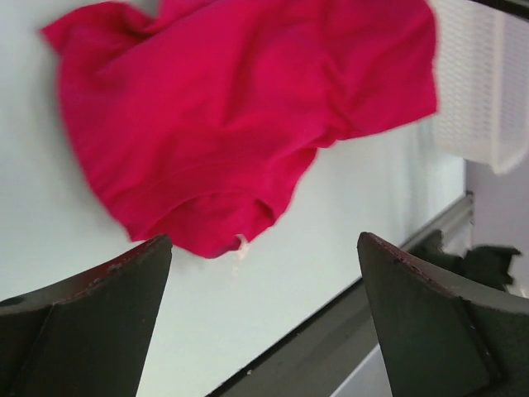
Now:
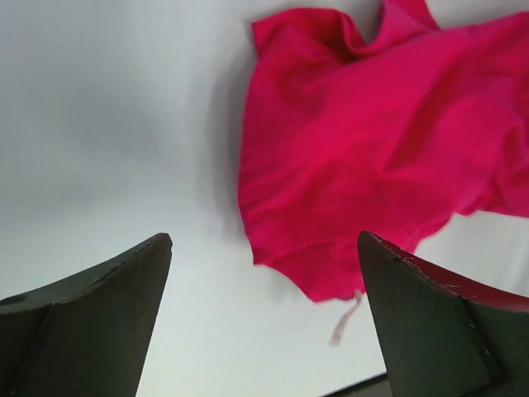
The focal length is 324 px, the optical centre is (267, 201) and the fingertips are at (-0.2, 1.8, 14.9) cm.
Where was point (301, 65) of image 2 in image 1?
[101, 55]
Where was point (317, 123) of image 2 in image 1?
[133, 99]
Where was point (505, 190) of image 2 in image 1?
[349, 116]
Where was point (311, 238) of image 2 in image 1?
[175, 201]
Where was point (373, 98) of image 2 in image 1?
[178, 66]
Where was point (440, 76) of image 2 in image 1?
[245, 34]
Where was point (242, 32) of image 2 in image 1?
[37, 40]
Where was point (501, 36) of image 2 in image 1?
out of view
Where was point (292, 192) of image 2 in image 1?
[140, 166]
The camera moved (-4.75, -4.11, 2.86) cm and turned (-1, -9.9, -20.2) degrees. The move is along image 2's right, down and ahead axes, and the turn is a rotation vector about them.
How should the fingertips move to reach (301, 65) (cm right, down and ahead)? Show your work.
Same point in image 1: (101, 55)
Lens distortion: small
Corrected for the turn = (101, 55) rotated by (1, 9.9, 20.2) degrees = (221, 20)
Disparity in x = 221 - 301 = -80 px
Pixels from centre = 221 - 267 = -46 px
Depth = (focal length · move right - pixels from centre · move ahead) / disparity = (324 · (-4.75) - (-46) · 2.86) / (-80) = (-1539 - (-131.56)) / (-80) = -1407.44 / (-80) = 17.6 cm
Right of the camera = (x - centre x) · depth / focal length = (301 - 267) · 17.6 / 324 = 1.8 cm
Down from the camera = (y - centre y) · depth / focal length = (65 - 201) · 17.6 / 324 = -7.4 cm
Offset = (right, down, depth) - fingertips = (1.8, -7.4, 17.6) - (-0.2, 1.8, 14.9) = (2.0, -9.2, 2.7) cm
Between the fingers? no
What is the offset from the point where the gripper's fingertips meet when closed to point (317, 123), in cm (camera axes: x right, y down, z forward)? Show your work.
Same point in image 1: (133, 99)
Lens distortion: small
Corrected for the turn = (133, 99) rotated by (1, 9.9, 20.2) degrees = (235, 68)
Disparity in x = 235 - 317 = -82 px
Pixels from centre = 235 - 267 = -32 px
Depth = (focal length · move right - pixels from centre · move ahead) / disparity = (324 · (-4.75) - (-32) · 2.86) / (-82) = (-1539 - (-91.52)) / (-82) = -1447.48 / (-82) = 17.7 cm
Right of the camera = (x - centre x) · depth / focal length = (317 - 267) · 17.7 / 324 = 2.7 cm
Down from the camera = (y - centre y) · depth / focal length = (123 - 201) · 17.7 / 324 = -4.3 cm
Offset = (right, down, depth) - fingertips = (2.7, -4.3, 17.7) - (-0.2, 1.8, 14.9) = (2.9, -6.1, 2.8) cm
Between the fingers? no
